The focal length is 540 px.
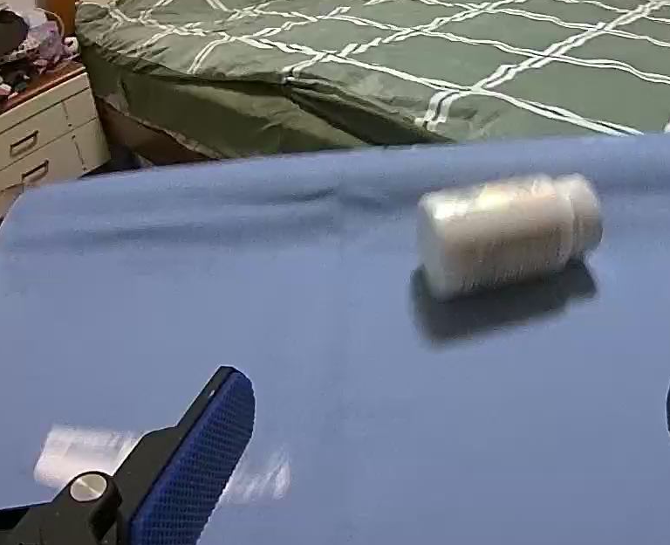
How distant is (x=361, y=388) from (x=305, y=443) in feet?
0.11

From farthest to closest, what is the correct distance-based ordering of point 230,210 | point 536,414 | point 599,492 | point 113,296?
point 230,210 → point 113,296 → point 536,414 → point 599,492

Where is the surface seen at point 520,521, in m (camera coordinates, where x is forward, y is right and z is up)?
(0.161, 0.059, -0.087)

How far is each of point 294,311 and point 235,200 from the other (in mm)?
92

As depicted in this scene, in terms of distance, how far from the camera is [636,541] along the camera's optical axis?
0.14 meters

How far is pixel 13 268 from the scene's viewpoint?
0.989 feet

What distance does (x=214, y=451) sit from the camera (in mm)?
100

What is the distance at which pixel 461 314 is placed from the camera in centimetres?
23.7

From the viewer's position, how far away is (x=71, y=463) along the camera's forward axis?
202mm

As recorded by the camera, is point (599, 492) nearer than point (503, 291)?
Yes

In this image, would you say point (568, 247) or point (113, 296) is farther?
point (113, 296)

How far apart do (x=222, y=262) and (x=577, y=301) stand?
7.16 inches

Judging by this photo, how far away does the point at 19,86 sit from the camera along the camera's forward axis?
59.68 inches

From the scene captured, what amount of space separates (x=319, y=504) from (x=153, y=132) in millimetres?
1441

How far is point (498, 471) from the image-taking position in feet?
0.58

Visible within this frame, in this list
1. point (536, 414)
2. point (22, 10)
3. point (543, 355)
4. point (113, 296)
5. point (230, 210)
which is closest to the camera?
point (536, 414)

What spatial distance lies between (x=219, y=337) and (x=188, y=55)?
1.18 m

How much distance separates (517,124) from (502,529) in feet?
2.16

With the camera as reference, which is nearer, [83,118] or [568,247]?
[568,247]

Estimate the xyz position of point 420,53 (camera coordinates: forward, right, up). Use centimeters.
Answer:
(100.6, 16.0, 43.9)

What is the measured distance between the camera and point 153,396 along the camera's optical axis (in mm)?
225

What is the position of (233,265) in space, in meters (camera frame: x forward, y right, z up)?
(0.282, -0.054, 0.003)

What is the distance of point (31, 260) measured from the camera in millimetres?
305
